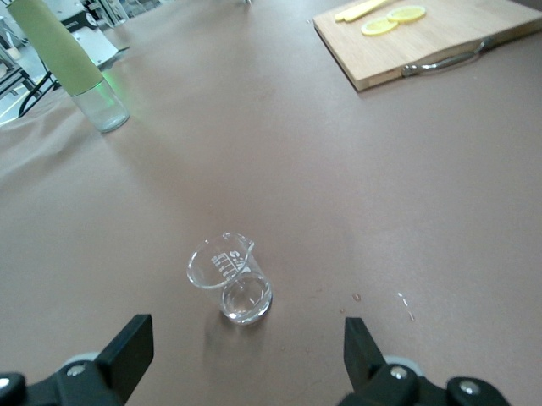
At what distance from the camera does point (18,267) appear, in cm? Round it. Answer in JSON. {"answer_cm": 41}
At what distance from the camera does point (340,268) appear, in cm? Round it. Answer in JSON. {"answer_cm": 26}
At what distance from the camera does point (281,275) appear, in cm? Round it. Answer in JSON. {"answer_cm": 28}
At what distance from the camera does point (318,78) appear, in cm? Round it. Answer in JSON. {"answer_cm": 51}
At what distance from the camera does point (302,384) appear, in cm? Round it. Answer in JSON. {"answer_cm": 21}
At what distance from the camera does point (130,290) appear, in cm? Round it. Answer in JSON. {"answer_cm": 32}
